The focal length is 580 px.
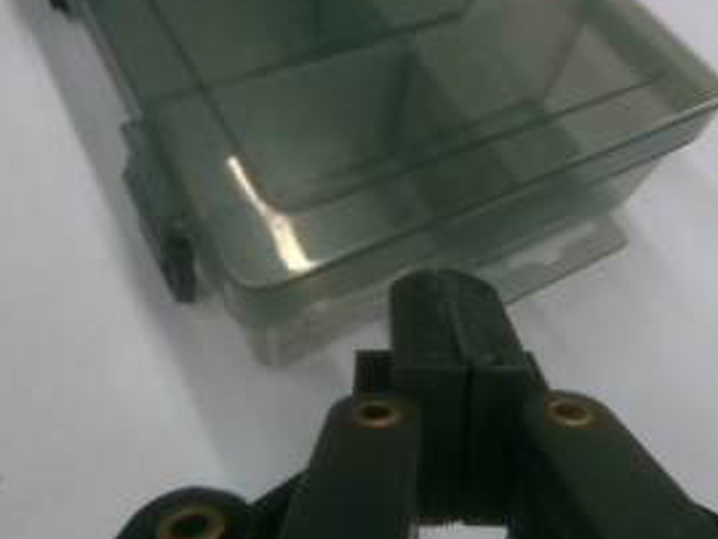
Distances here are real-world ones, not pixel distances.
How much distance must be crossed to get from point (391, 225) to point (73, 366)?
0.08 m

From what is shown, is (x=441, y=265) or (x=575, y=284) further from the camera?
(x=575, y=284)

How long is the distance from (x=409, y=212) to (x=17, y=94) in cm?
13.5

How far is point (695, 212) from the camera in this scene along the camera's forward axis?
0.608 feet

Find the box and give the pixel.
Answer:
(380, 132)

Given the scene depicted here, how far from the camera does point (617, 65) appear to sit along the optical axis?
0.15 metres

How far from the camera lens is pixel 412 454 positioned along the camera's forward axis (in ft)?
0.21

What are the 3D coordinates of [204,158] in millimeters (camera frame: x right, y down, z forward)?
(-31, -22, 118)

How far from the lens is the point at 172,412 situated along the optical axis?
0.14 metres

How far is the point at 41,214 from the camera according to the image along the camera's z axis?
0.16 meters

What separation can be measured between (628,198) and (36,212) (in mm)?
174

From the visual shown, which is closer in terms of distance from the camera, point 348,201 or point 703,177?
point 348,201

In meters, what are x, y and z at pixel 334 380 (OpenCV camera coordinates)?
(-0.006, 0.027, 0.143)

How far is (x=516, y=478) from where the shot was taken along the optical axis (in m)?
0.07

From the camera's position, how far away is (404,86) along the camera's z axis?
138 millimetres

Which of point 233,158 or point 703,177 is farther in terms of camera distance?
point 703,177

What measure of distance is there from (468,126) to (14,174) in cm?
12.5

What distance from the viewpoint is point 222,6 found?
0.16 meters
